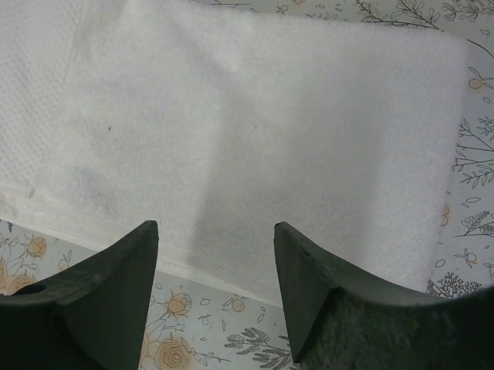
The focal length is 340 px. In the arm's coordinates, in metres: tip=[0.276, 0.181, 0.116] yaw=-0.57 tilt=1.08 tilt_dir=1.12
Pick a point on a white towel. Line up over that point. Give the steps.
White towel: at (221, 122)
Spot straight below the gripper: (246, 237)
Error right in the image ~ -0.016 m
Error up in the image ~ 0.087 m
Image right, in the arm's axes = (cos(yaw), sin(yaw)) = (cos(-0.57), sin(-0.57)) = (0.842, -0.540)
Image up, in the arm's axes = (-sin(yaw), cos(yaw)) = (0.540, 0.842)
Move = error right * image right + error up * image up = -0.016 * (0.842, -0.540) + 0.087 * (0.540, 0.842) = (0.034, 0.082) m
New position = tip + move = (0.276, 0.181) + (0.034, 0.082) = (0.310, 0.263) m
Distance to move = sqrt(0.034**2 + 0.082**2) = 0.089 m
Lined up before the move (within 0.02 m)? 0.089 >= 0.02, so no
